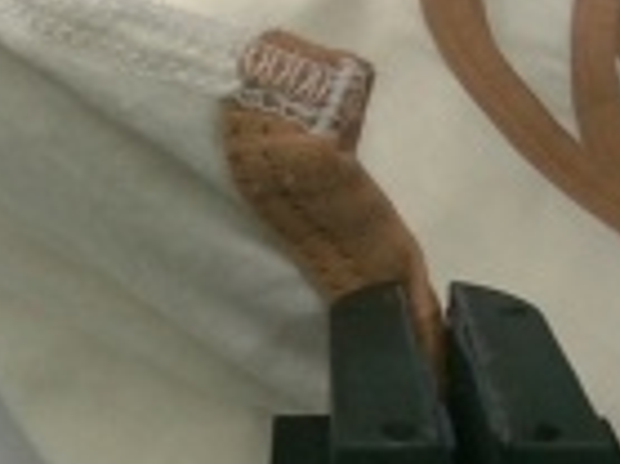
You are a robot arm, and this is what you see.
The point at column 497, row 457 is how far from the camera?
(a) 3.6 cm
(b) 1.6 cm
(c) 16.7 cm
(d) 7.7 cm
(d)
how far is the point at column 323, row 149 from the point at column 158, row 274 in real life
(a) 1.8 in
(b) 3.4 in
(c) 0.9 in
(a)
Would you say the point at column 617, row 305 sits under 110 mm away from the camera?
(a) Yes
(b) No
(b)
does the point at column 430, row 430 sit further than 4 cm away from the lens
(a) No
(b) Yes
(b)
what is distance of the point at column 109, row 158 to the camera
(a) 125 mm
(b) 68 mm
(a)
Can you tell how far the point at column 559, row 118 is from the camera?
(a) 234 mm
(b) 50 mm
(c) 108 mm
(a)
